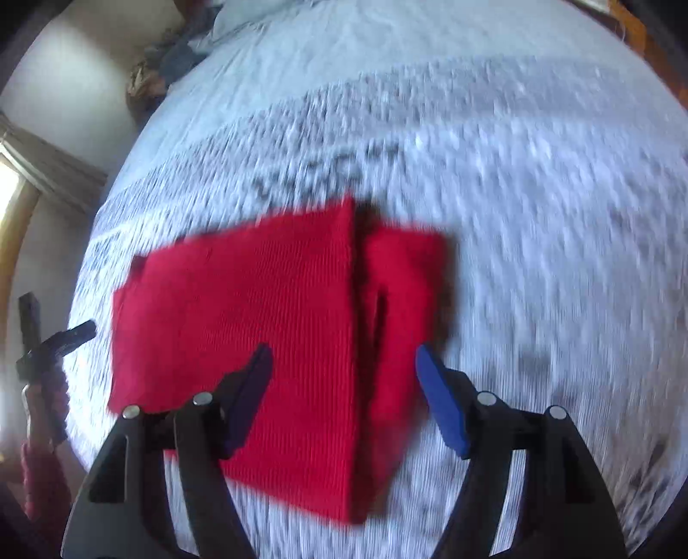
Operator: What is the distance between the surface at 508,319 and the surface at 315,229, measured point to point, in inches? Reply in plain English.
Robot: The Euclidean distance from the surface at 508,319 to the surface at 315,229 measures 6.7 inches.
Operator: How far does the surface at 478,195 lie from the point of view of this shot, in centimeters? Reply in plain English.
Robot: The surface at 478,195 has a depth from the camera of 18.6 centimeters.
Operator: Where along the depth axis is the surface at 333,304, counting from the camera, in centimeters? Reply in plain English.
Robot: In this image, the depth of the surface at 333,304 is roughly 19.7 centimeters.
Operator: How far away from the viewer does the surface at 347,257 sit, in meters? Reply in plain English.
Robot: The range from the camera to the surface at 347,257 is 0.200 meters.
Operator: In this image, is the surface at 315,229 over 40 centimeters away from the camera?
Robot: Nope
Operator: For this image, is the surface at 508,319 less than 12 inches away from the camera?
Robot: Yep
